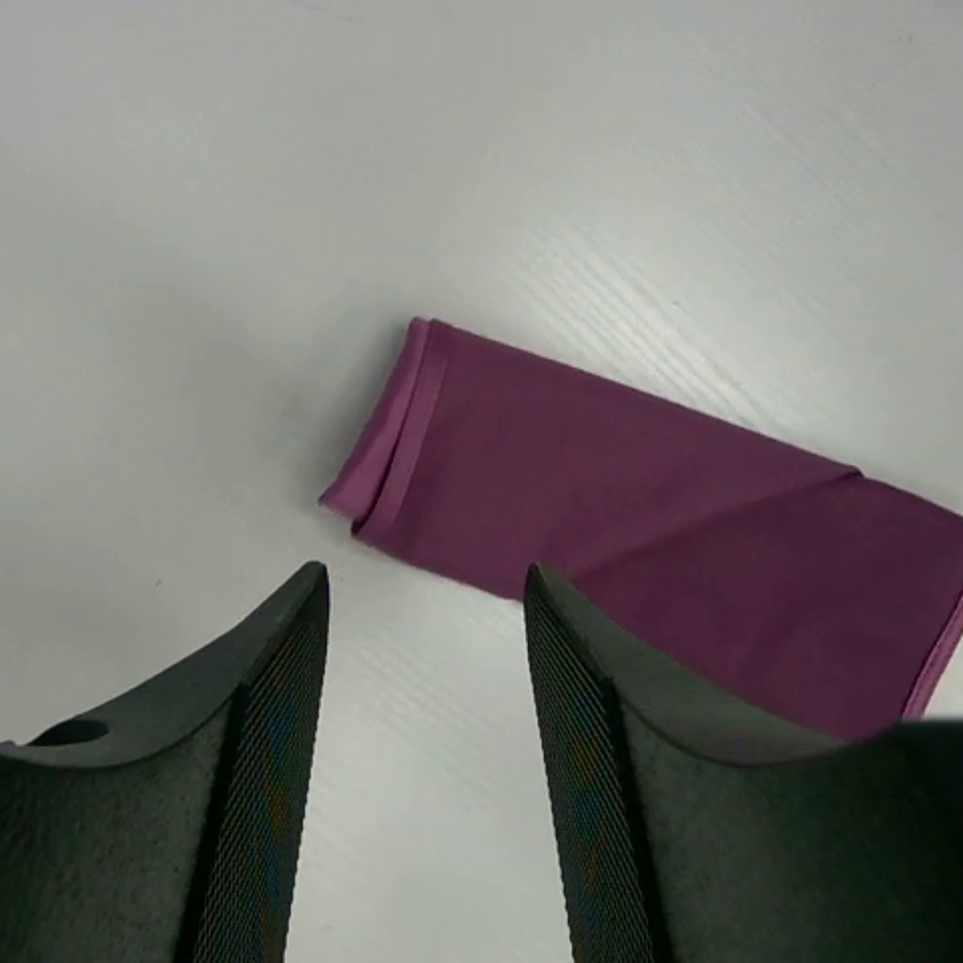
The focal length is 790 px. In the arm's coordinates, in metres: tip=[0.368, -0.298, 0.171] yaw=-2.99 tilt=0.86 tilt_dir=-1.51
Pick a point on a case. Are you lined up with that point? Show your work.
Case: pixel (661, 530)
Where the gripper would land if it went straight down: (388, 529)
Gap right in the image: about 0.104 m
Gap up in the image: about -0.002 m
Image right, in the arm's axes = (cos(yaw), sin(yaw)) = (cos(-2.99), sin(-2.99)) = (-0.989, -0.151)
Image up, in the arm's axes = (-sin(yaw), cos(yaw)) = (0.151, -0.989)
Move = gap right * image right + gap up * image up = 0.104 * (-0.989, -0.151) + (-0.002) * (0.151, -0.989) = (-0.103, -0.014) m
Goal = tip + move = (0.368, -0.298) + (-0.103, -0.014) = (0.265, -0.312) m
Length of the move = sqrt((-0.103)^2 + (-0.014)^2) = 0.104 m
Lined up (within 0.02 m)? 0.104 >= 0.02, so no
